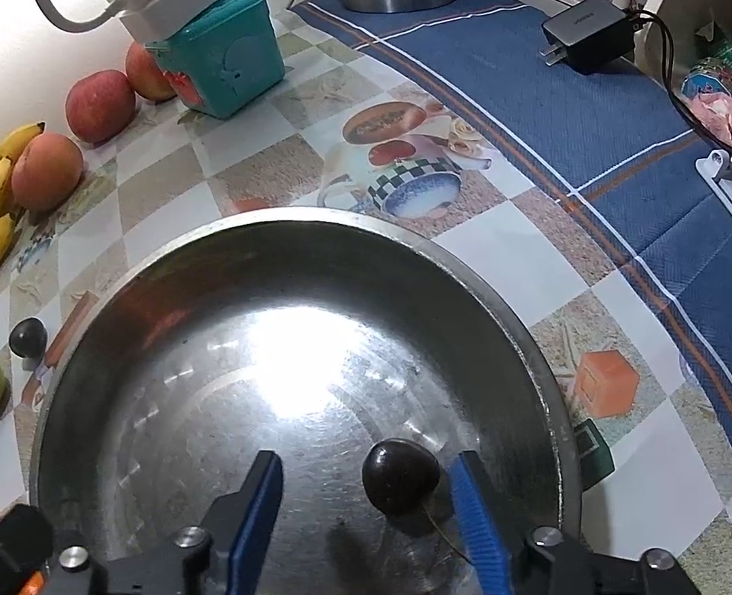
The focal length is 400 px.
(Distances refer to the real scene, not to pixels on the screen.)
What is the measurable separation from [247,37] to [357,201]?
0.545ft

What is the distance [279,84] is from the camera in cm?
29.1

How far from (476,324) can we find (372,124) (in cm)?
16.1

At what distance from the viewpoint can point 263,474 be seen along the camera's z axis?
0.326 ft

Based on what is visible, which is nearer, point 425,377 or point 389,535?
point 389,535

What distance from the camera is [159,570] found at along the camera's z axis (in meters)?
0.06

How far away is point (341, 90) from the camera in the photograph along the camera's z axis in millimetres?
267

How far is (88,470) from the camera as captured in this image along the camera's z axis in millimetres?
153

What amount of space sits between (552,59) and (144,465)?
39.3 cm

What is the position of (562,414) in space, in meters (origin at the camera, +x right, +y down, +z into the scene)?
(0.063, 0.036, 0.114)

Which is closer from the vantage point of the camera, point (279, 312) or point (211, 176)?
point (279, 312)

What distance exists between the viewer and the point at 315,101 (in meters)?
0.27

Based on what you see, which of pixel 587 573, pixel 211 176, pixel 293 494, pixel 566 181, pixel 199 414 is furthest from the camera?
pixel 211 176

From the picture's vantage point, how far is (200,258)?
17.8 centimetres

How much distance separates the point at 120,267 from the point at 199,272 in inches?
3.44

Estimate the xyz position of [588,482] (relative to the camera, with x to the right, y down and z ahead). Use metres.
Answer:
(0.089, 0.070, 0.128)

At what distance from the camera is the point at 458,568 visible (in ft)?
0.40

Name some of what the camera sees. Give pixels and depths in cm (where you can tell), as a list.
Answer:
- black charger [589,36]
- steel bowl [504,327]: 13.1 cm
- dark plum [401,476]: 12.6 cm
